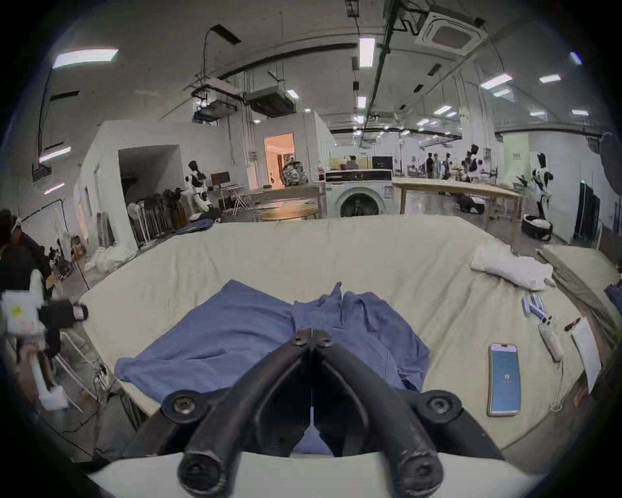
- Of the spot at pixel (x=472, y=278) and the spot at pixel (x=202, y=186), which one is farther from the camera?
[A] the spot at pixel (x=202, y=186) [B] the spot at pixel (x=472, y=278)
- A
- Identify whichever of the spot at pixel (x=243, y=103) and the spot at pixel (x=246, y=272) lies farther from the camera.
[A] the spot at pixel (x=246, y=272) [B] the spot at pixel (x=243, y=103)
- B
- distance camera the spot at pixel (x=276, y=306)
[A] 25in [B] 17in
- B
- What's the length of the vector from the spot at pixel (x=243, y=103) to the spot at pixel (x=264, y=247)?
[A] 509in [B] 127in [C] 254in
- C
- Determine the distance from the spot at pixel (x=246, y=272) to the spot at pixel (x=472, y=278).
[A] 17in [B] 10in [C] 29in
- C
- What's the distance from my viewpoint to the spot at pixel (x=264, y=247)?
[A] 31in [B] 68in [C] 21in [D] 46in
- A
